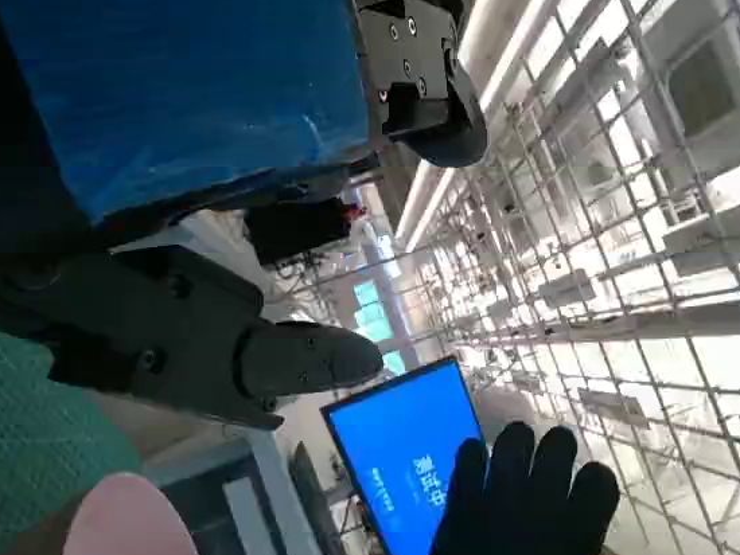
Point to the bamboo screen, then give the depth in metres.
I can't spot any bamboo screen.

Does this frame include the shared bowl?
no

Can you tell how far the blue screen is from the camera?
I'd say 1.23 m.

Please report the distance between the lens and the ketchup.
I don't see any ketchup in this image.

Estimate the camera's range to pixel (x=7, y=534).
The depth is 0.35 m.

